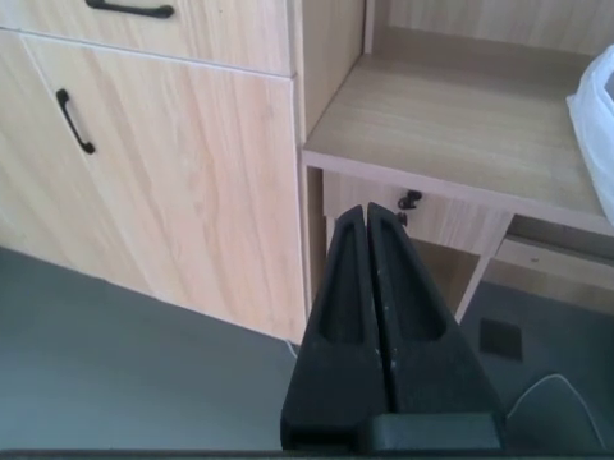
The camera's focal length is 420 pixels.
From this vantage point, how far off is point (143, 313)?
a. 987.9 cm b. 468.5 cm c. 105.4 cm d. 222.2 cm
c
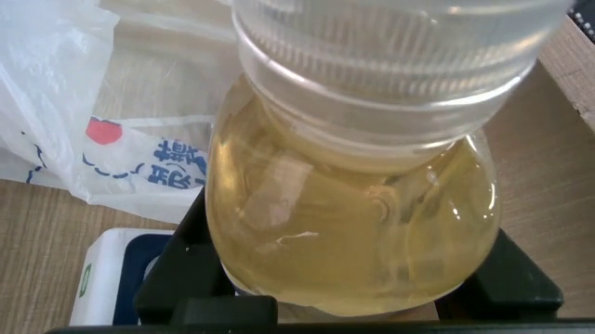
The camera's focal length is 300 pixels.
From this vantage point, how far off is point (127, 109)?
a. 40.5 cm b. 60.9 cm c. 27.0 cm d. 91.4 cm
c
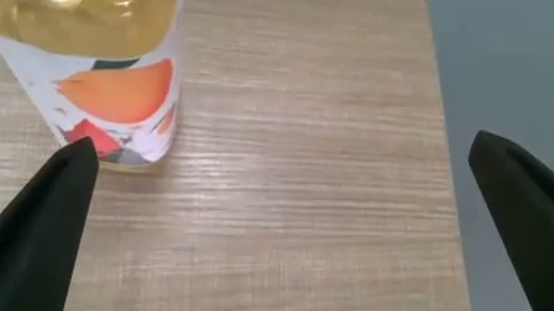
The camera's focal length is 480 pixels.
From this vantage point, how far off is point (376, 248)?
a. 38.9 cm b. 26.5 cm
b
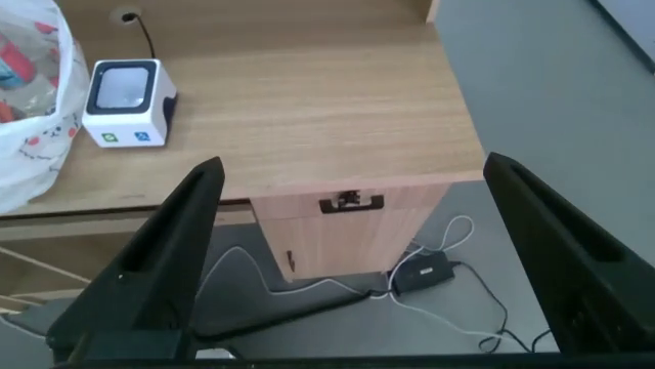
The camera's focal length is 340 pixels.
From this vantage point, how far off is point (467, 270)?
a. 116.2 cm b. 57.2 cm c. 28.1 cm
a
